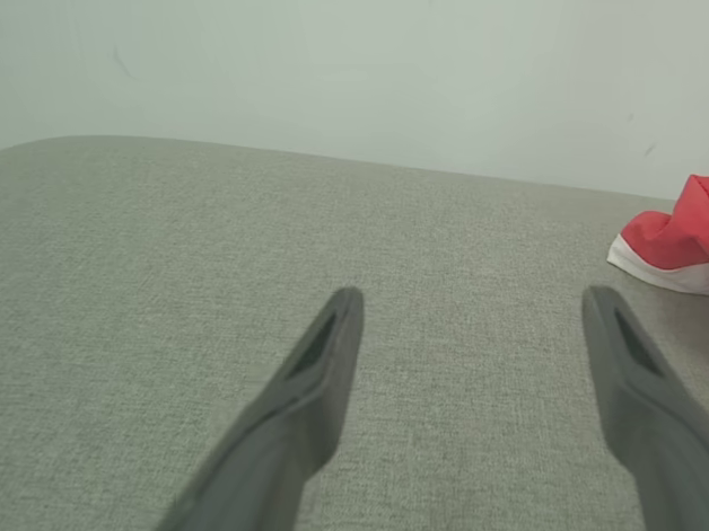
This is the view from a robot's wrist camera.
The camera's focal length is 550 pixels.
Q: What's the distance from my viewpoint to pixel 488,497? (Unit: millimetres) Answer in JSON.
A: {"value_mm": 193}
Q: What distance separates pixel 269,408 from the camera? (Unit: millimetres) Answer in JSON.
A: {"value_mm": 82}
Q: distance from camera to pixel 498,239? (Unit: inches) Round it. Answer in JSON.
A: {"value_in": 13}
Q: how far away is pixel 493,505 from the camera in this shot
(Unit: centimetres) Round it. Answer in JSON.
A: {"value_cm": 19}
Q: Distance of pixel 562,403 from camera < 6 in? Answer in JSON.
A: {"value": false}
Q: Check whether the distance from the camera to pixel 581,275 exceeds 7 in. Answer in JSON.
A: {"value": true}
